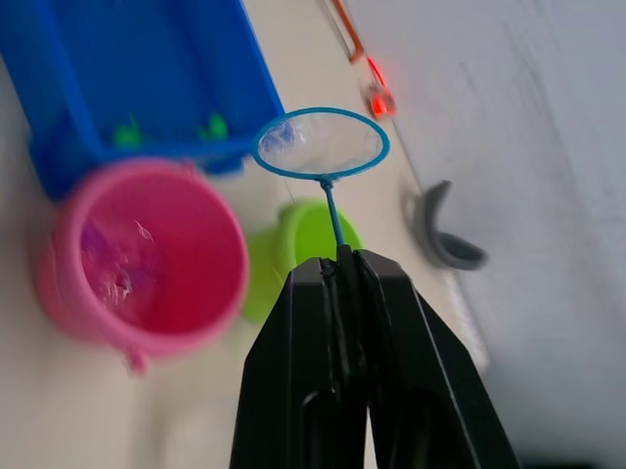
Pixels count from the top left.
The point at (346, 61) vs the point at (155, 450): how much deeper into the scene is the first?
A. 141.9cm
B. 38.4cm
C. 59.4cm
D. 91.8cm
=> B
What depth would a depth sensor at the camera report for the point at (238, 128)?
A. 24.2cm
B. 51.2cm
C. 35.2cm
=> C
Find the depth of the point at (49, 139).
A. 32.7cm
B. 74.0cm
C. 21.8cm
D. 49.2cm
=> C
